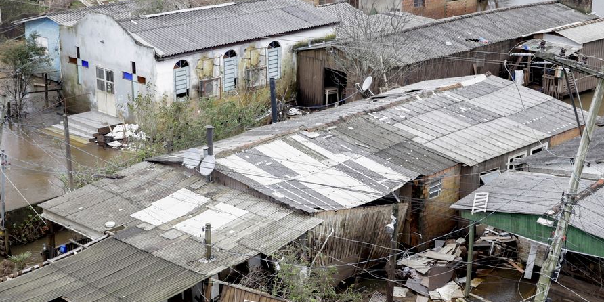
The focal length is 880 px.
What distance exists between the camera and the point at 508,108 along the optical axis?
75.9ft

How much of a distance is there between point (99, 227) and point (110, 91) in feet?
38.2

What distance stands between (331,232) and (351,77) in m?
10.8

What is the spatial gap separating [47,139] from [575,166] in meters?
19.3

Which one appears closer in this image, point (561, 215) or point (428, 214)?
point (561, 215)

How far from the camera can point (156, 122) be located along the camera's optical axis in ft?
73.4

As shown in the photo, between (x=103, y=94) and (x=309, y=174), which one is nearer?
(x=309, y=174)

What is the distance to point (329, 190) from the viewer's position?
17.7 m

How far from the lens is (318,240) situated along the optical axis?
1671 cm

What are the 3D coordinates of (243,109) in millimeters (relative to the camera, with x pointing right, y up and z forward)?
(-1563, 1115, 23636)

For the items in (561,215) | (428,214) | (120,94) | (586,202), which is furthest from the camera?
(120,94)

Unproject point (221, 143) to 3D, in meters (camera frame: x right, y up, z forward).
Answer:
(-1.78, 0.16, 19.66)

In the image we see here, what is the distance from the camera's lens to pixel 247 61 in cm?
2749

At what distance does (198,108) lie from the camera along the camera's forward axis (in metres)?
25.8

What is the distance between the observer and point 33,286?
591 inches

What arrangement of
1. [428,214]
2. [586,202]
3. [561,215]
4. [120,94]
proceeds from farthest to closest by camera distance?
[120,94] → [428,214] → [586,202] → [561,215]

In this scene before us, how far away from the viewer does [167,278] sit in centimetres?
1491

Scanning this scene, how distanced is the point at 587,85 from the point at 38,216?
2183 centimetres

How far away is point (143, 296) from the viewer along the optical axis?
14.5 m

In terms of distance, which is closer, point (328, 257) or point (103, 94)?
point (328, 257)

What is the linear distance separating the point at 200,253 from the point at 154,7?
17840 mm

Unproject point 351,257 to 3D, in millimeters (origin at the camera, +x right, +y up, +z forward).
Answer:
(984, -2133, 17636)

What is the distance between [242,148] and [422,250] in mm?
4570
